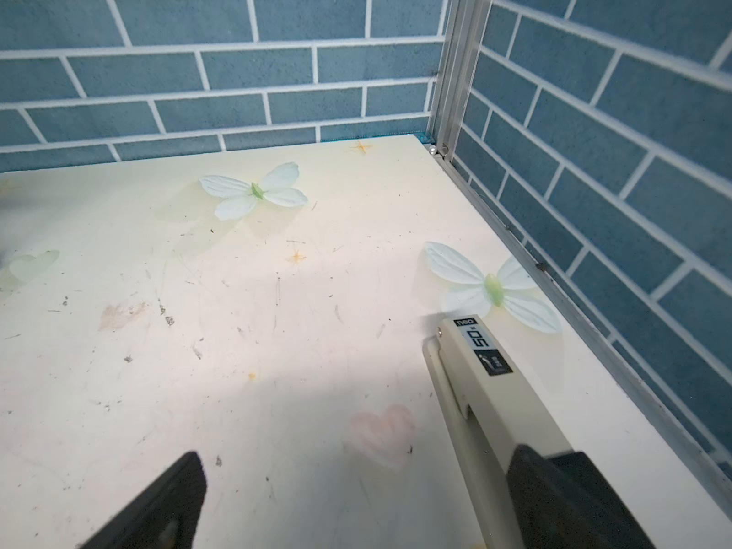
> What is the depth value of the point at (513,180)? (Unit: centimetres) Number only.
37.0
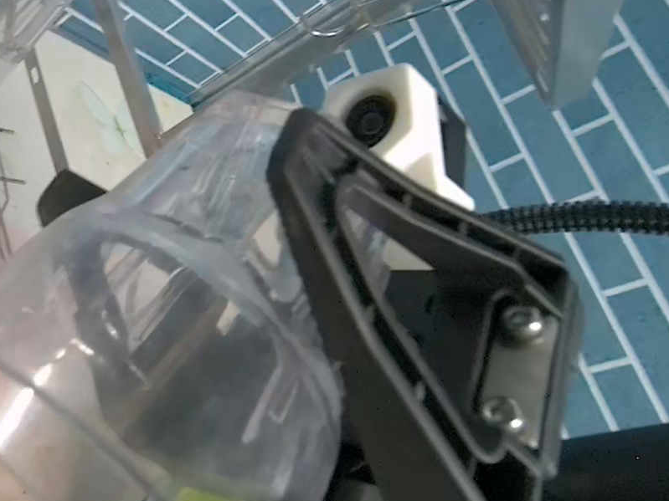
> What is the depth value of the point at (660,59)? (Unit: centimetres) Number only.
70.9
